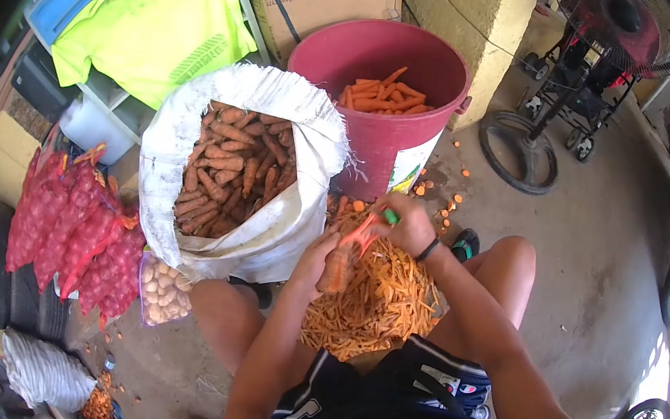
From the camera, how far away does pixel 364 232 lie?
0.460 metres

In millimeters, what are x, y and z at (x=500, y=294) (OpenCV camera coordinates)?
(287, 143, 362)

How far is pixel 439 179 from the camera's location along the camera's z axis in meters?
1.012

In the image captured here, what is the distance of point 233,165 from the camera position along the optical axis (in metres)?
0.610

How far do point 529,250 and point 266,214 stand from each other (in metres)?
0.525

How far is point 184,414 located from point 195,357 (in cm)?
31.2

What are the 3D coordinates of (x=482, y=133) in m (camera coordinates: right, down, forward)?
(0.696, -0.380, 1.048)

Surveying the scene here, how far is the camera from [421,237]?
40.4 cm

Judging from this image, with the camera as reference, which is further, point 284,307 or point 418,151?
point 418,151

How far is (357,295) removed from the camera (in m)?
0.655

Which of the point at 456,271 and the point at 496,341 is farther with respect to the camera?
the point at 456,271

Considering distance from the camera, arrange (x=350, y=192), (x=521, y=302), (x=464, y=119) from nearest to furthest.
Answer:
(x=521, y=302) → (x=350, y=192) → (x=464, y=119)

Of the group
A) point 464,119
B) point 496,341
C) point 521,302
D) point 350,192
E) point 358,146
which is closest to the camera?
point 496,341

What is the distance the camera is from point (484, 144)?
1.047 metres

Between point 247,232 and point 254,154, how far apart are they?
27.8 cm

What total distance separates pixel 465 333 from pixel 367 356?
271 mm

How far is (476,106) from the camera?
985mm

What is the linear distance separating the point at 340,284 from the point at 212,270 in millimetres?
350

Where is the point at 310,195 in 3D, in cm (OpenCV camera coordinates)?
(-4.7, -2.8, 50.6)

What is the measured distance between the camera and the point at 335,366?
0.469 metres

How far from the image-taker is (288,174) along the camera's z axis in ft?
2.016

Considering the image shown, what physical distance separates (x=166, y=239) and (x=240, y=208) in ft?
0.763

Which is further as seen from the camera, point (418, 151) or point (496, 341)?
point (418, 151)
